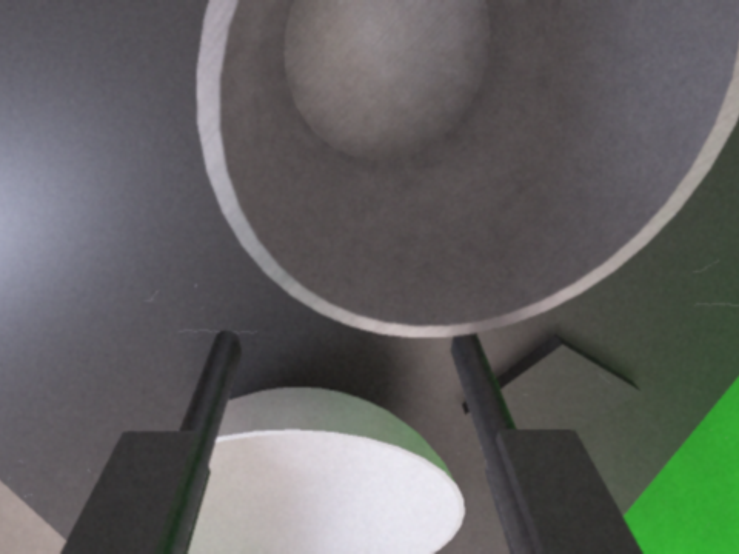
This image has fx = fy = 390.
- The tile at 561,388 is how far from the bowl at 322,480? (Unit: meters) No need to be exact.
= 0.19
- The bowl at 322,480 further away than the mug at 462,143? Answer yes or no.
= yes
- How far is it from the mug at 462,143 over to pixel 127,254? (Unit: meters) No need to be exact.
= 0.16
